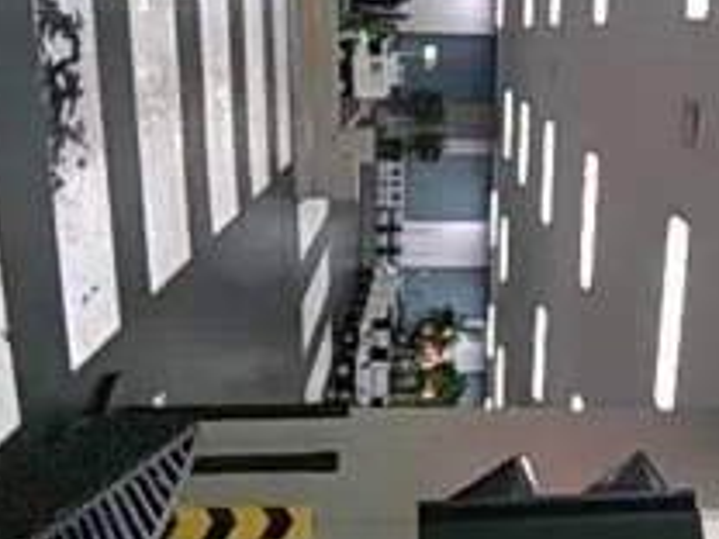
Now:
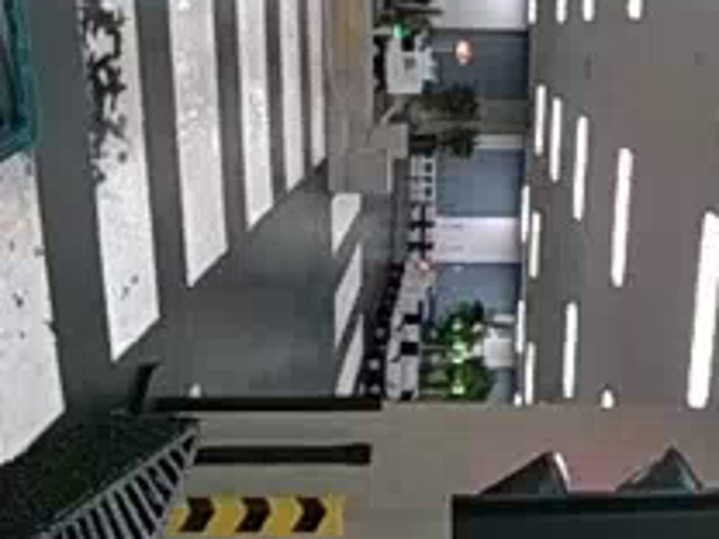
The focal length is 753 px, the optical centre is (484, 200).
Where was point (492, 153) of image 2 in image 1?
[460, 157]
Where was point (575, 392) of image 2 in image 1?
[545, 395]
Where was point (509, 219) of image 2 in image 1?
[478, 223]
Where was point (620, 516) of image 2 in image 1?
[587, 519]
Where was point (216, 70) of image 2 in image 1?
[178, 74]
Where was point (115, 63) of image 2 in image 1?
[74, 67]
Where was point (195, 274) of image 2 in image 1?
[158, 282]
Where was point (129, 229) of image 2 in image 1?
[89, 236]
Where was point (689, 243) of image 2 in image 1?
[655, 247]
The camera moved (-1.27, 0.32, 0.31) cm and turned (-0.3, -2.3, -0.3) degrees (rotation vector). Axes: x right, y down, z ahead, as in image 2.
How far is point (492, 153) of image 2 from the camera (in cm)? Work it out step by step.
In image 1: (460, 157)
Lens distortion: small
Corrected for the turn = (460, 157) rotated by (0.3, 2.3, 0.3) degrees = (490, 153)
Shift in x = 490 − 492 = -2 px, too small to triangulate
Estimated depth ≈ 1307.2 cm
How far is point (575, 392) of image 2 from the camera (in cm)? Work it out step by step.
In image 1: (545, 395)
Lens distortion: small
Corrected for the turn = (545, 395) rotated by (0.3, 2.3, 0.3) degrees = (574, 392)
Shift in x = 574 − 575 = -1 px, too small to triangulate
Estimated depth ≈ 858.3 cm
